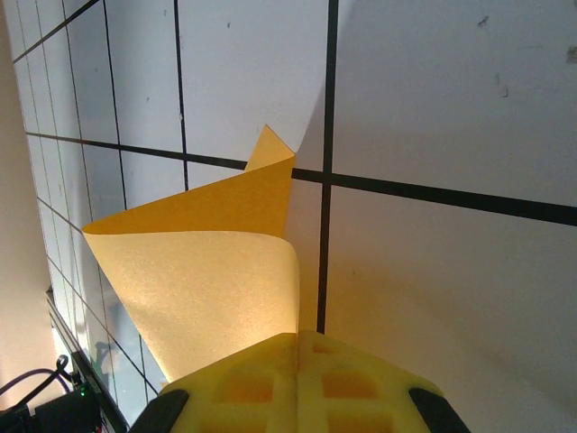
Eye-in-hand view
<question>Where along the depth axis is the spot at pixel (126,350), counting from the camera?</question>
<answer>340 millimetres</answer>
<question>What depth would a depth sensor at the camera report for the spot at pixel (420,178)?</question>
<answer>97 millimetres</answer>
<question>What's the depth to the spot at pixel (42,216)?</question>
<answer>566 millimetres</answer>
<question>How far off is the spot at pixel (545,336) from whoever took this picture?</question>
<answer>81 millimetres</answer>
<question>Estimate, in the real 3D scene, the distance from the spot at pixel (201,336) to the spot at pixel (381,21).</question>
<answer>114 millimetres</answer>
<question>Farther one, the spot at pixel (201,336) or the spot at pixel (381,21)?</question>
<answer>the spot at pixel (201,336)</answer>
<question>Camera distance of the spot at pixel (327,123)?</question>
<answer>117 millimetres</answer>
